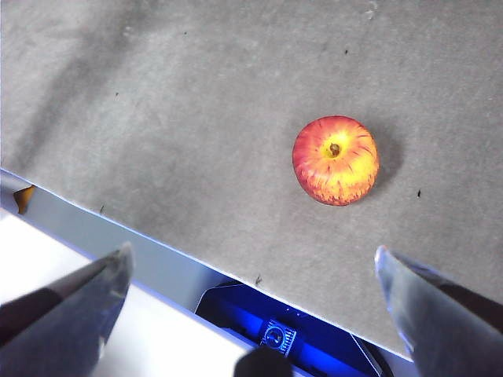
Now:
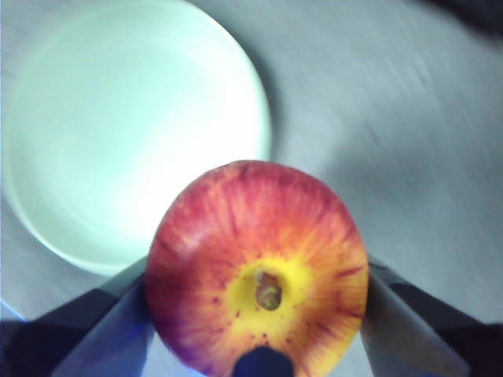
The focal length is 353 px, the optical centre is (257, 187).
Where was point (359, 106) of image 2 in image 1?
[331, 38]
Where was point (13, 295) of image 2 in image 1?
[127, 221]
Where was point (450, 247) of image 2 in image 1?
[415, 102]
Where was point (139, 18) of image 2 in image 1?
[183, 36]
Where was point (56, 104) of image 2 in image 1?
[141, 100]
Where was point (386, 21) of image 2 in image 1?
out of view
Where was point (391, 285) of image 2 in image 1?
on the gripper
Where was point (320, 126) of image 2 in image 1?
[307, 59]
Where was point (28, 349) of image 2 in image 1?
on the gripper
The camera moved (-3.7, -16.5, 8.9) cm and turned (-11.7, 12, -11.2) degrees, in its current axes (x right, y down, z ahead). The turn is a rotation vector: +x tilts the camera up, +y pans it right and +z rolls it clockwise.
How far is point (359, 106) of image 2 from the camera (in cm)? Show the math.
Match in image 1: (331, 38)
Lens distortion: small
With the camera's turn undone = (331, 38) rotated by (11.7, -12, 11.2) degrees = (297, -37)
Disparity in y = -37 - 106 = -143 px
Pixels from centre = -37 - 187 = -224 px
Depth = (focal length * move down - pixels from centre * move ahead) / disparity = (353 * (-16.5) - (-224) * 8.9) / (-143) = (-5824.5 - (-1993.6)) / (-143) = -3830.9 / (-143) = 26.8 cm
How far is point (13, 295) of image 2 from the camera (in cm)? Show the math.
Match in image 1: (127, 221)
Lens distortion: small
With the camera's turn undone = (127, 221) rotated by (11.7, -12, 11.2) degrees = (36, 112)
Disparity in y = 112 - 295 = -183 px
Pixels from centre = 112 - 187 = -75 px
Depth = (focal length * move down - pixels from centre * move ahead) / disparity = (353 * (-16.5) - (-75) * 8.9) / (-183) = (-5824.5 - (-667.5)) / (-183) = -5157 / (-183) = 28.2 cm
